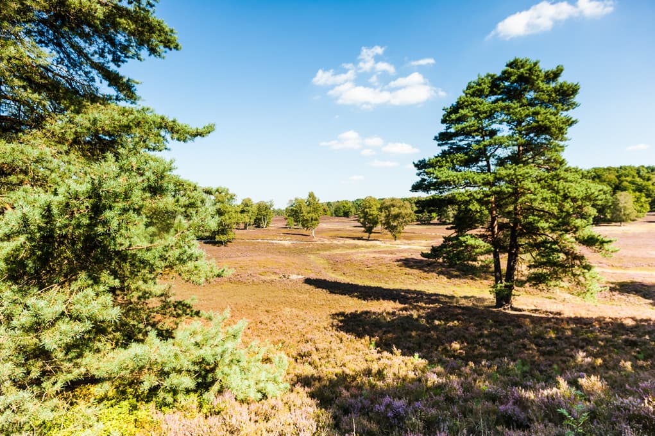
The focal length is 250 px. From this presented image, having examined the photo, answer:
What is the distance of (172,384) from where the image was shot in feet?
14.2

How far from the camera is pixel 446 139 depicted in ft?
48.5

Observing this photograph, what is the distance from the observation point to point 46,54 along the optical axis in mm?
6047

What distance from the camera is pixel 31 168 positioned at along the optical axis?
16.0 feet

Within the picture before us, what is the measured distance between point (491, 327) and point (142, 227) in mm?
13303

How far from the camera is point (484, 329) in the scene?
433 inches

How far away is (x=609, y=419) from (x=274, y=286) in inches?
954

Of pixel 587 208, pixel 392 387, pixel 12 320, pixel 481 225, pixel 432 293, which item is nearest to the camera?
pixel 12 320

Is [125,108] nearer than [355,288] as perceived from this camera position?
Yes

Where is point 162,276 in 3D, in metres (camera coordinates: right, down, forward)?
(-3.88, 1.37, 5.94)

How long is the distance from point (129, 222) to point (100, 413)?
3360 millimetres

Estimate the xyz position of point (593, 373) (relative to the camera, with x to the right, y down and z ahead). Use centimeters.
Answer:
(687, 402, 652)

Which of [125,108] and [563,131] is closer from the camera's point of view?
[125,108]

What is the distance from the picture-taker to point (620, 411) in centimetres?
356

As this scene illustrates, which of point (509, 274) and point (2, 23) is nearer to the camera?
point (2, 23)

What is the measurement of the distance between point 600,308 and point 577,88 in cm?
1407

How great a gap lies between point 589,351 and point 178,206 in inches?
510

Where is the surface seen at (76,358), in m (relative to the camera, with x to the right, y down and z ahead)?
(-4.29, 2.39, 4.30)

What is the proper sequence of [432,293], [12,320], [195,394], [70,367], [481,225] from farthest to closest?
[432,293] > [481,225] > [195,394] > [70,367] > [12,320]

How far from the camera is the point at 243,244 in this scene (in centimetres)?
5922

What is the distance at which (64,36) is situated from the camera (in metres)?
6.52

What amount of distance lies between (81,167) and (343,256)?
129 ft

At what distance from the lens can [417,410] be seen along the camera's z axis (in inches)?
175
